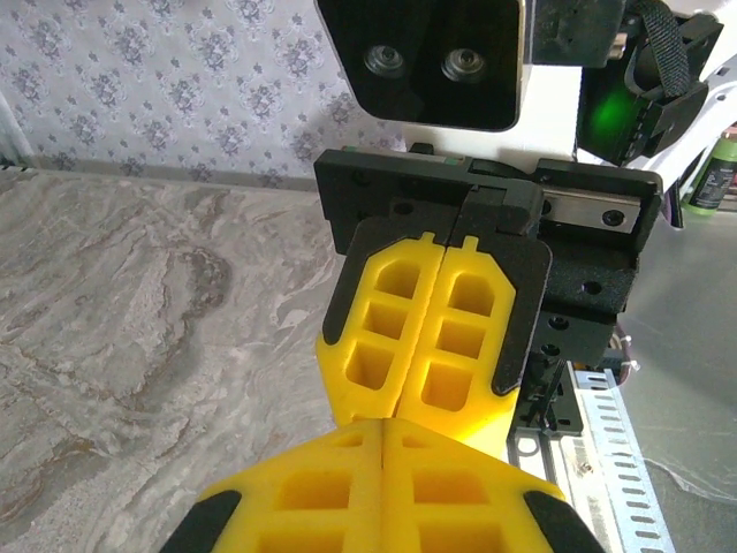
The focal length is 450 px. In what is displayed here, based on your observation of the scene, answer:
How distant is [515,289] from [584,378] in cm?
39.7

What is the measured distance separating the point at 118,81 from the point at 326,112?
0.998 feet

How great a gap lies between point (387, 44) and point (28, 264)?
1.946ft

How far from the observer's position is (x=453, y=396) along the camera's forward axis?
109mm

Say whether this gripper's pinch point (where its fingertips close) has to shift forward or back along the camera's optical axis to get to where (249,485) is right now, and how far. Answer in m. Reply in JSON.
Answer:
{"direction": "back", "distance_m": 0.027}

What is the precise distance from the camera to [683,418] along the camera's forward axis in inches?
16.60

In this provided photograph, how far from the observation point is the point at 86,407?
15.71 inches

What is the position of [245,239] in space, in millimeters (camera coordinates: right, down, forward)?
(-164, -49, 576)

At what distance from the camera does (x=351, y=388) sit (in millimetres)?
107

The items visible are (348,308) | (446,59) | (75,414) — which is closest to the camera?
(446,59)

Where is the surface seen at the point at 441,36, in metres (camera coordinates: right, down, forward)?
(0.013, -0.048, 0.089)

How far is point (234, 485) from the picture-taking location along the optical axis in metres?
0.066

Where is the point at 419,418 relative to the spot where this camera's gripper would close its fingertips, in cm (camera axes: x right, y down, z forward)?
(0.9, -0.3, 0.9)

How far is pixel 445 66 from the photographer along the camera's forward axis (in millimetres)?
94

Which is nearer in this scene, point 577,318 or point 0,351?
point 577,318

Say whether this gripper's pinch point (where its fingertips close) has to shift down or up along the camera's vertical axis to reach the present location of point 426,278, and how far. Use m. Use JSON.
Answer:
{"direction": "up", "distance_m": 0.035}

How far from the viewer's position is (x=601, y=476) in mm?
379

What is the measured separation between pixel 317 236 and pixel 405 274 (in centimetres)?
47.5

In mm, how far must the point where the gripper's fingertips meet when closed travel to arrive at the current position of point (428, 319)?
32

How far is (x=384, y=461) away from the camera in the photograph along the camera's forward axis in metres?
0.072

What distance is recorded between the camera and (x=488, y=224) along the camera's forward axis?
0.387 ft

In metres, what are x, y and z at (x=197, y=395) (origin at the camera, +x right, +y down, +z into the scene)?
(-0.162, 0.109, 0.413)

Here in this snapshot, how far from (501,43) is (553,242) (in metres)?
0.071

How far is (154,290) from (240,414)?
19.3 cm

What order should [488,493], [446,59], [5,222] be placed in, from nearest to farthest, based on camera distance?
1. [488,493]
2. [446,59]
3. [5,222]

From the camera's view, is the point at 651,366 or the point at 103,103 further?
the point at 103,103

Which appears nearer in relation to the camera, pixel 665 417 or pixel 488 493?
pixel 488 493
